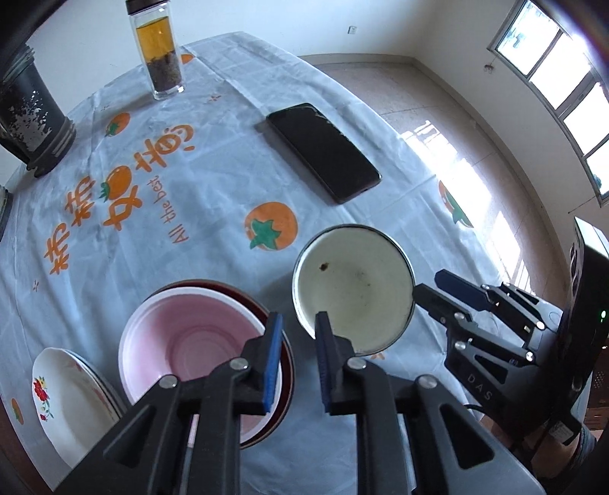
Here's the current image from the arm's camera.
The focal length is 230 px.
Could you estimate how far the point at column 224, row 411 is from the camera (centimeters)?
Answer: 5.4 cm
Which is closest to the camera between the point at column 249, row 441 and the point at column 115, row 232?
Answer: the point at column 249, row 441
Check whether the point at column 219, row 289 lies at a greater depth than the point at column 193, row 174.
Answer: no
